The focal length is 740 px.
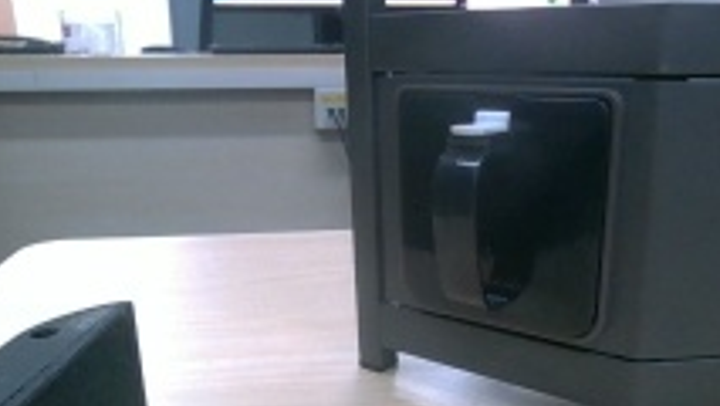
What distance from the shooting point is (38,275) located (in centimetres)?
44.9

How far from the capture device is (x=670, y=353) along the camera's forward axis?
21.7 cm

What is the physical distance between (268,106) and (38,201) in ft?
1.656

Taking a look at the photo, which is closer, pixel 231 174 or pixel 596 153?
pixel 596 153

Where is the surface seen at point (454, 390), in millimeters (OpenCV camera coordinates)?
(37, 73, 279)

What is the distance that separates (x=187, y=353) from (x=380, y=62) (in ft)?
0.509

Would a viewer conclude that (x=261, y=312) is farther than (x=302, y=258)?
No

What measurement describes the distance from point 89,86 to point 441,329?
1.408 meters

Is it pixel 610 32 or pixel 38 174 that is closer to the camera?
pixel 610 32

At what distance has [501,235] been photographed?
22.8 cm

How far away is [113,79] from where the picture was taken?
5.022 ft

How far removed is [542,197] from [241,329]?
0.181 m

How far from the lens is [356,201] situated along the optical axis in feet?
0.920

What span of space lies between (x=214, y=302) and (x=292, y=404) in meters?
0.137

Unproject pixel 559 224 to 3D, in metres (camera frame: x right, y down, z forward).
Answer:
(0.063, 0.007, 0.226)

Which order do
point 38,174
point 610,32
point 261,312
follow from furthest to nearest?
point 38,174, point 261,312, point 610,32

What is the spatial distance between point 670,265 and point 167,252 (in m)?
0.368

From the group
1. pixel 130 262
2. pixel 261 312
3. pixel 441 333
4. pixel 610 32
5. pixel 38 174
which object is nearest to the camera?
pixel 610 32

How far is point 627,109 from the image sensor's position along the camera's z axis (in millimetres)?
206

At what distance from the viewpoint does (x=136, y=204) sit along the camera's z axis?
5.238ft

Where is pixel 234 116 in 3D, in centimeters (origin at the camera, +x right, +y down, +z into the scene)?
(-25.4, -17.5, 158.1)

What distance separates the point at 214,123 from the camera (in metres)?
1.579

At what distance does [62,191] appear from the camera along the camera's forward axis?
1570mm
